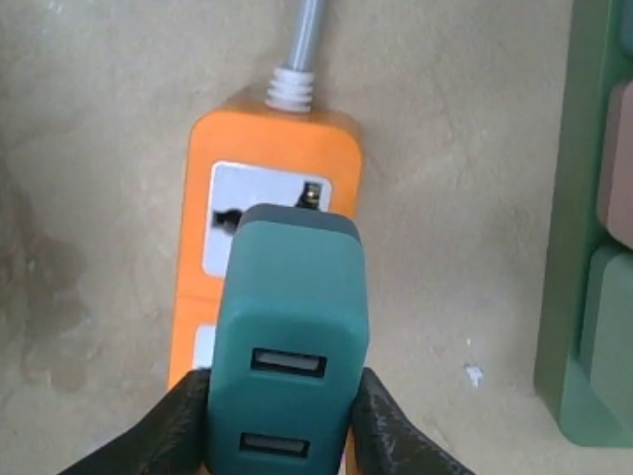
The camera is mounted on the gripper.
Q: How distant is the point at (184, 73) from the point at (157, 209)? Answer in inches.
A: About 1.8 inches.
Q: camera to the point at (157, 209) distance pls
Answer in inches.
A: About 9.0 inches.
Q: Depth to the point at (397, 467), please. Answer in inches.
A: About 3.5 inches.
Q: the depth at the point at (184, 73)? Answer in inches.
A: About 8.5 inches.
